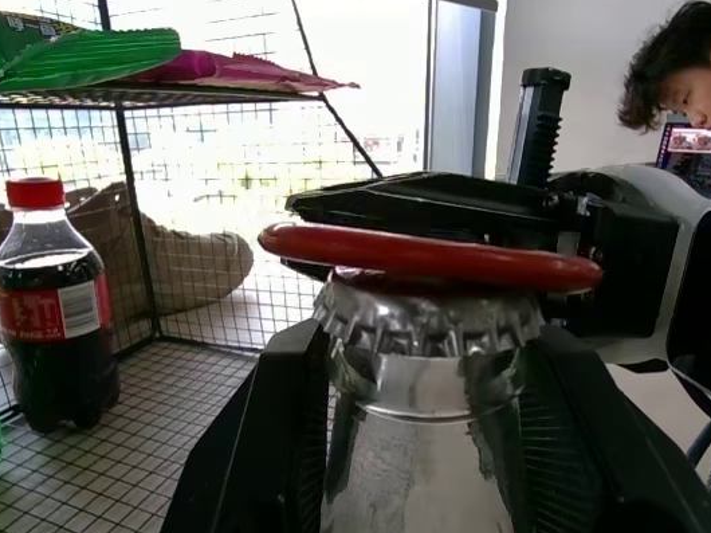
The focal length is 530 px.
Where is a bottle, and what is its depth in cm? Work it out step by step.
Pixel: (51, 297)
Edge pixels: (34, 179), (69, 421)
Size in pixels = √((69 − 34)² + (421 − 179)²) = 245 px
Actual size ≈ 14.9 cm
Distance = focal length × actual size / size in pixels = 530 × 14.9 / 245 = 32.2 cm
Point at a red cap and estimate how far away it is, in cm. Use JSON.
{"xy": [27, 192], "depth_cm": 29.5}
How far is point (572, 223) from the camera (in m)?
0.134
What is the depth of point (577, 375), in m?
0.074
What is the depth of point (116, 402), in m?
0.359
